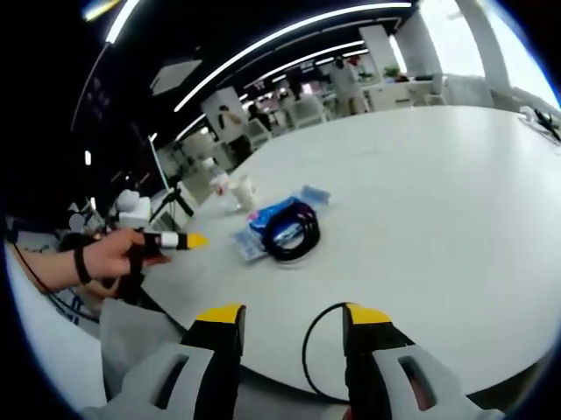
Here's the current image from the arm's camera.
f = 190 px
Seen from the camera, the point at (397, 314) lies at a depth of 170 millimeters.
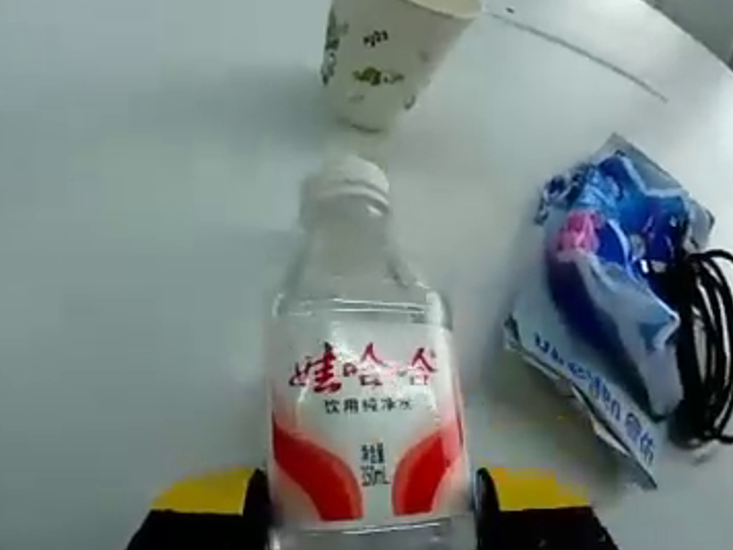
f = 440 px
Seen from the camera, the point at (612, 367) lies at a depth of 170 millimeters.
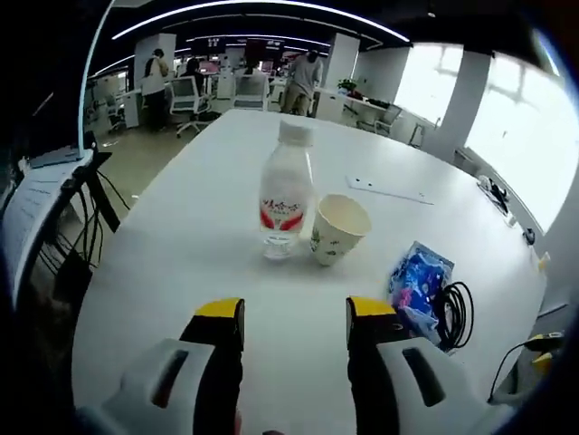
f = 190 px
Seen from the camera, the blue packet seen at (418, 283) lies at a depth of 227 millimeters.
